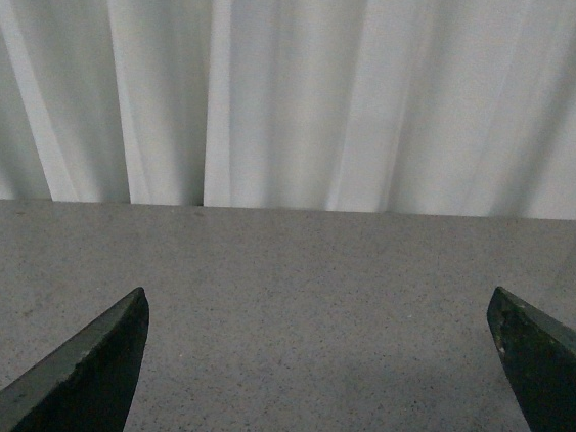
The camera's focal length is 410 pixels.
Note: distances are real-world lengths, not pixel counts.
| line length the point at x=276, y=365 to the point at x=538, y=345 | 0.351 m. |
| 3D distance between the point at x=209, y=342 and the point at x=387, y=196 | 0.392 m. |
| the point at x=470, y=154 or the point at x=450, y=368 farther away | The point at x=470, y=154. |
| farther from camera (the point at x=538, y=345 vs the point at x=352, y=129) | The point at x=352, y=129. |
| line length the point at x=352, y=129 to the point at x=470, y=154 | 0.185 m. |
| the point at x=387, y=196 minus the point at x=276, y=365 depth | 0.276 m. |
